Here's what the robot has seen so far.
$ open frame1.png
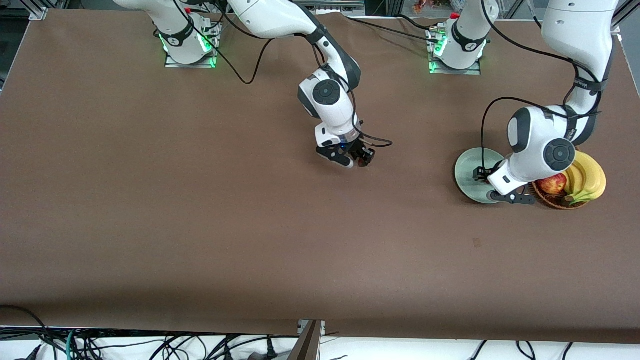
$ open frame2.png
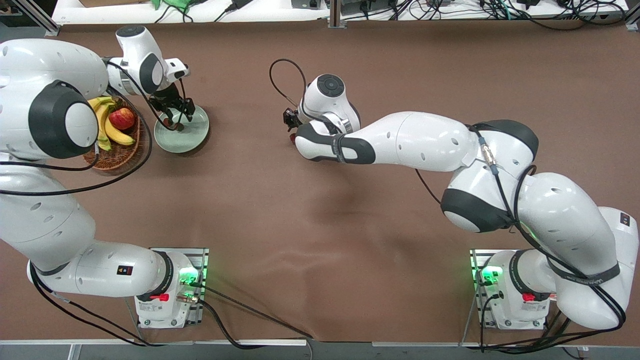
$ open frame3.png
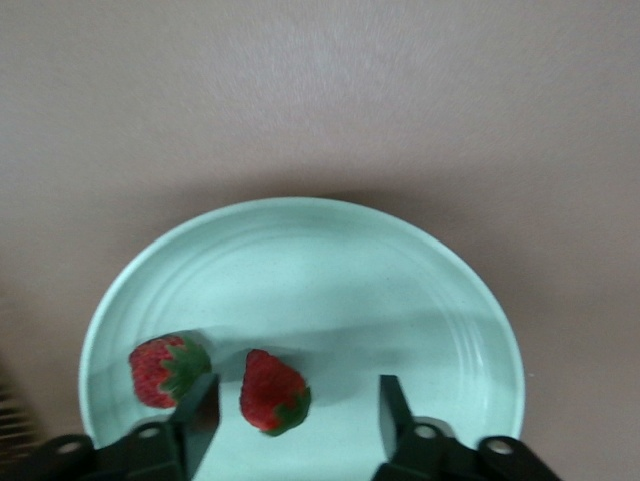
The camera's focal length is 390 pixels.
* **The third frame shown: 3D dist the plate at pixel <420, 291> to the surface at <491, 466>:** 8.8 centimeters.
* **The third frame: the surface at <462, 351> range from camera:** 18.3 centimeters.
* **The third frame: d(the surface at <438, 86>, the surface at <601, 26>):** 6.7 centimeters.
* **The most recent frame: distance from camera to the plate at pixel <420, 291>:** 17.8 centimeters.
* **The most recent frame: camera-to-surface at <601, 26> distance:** 15.4 centimeters.
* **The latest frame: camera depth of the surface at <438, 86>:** 16.1 centimeters.
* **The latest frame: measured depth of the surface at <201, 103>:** 16.4 centimeters.
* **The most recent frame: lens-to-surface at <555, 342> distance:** 19.1 centimeters.
